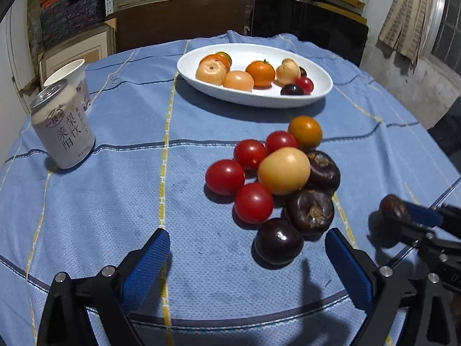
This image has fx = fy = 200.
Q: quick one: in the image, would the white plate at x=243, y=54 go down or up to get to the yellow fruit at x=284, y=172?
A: down
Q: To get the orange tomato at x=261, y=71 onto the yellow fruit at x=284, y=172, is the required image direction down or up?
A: down
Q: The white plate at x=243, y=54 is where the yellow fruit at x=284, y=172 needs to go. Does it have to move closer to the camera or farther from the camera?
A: farther
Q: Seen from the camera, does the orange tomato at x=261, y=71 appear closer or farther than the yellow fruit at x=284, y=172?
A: farther
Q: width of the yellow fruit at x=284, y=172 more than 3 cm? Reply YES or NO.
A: YES
